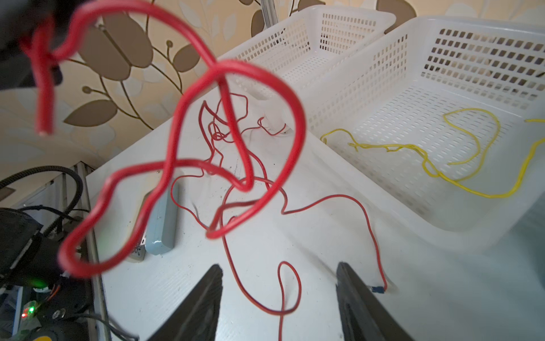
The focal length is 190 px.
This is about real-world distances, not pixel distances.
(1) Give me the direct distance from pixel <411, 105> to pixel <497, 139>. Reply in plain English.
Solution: Around 130mm.
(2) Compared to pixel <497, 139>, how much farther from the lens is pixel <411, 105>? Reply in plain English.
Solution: 78mm behind.
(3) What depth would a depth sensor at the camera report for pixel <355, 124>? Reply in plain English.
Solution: Somewhere near 369mm.
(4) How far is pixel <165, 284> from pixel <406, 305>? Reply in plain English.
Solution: It's about 318mm.
